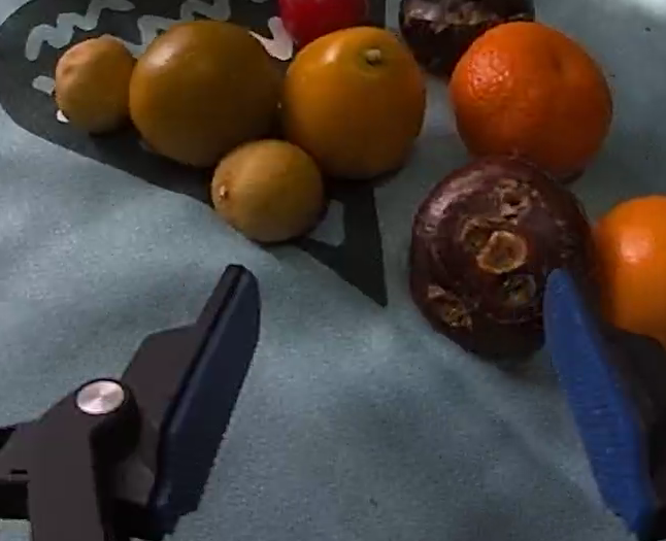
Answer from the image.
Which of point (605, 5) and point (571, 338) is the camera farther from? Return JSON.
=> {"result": "point (605, 5)"}
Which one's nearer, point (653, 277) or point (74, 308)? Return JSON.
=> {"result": "point (653, 277)"}
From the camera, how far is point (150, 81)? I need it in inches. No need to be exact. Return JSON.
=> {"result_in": 6}
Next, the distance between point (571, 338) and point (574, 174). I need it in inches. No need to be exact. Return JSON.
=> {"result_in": 3}
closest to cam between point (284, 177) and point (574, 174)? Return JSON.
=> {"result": "point (284, 177)"}
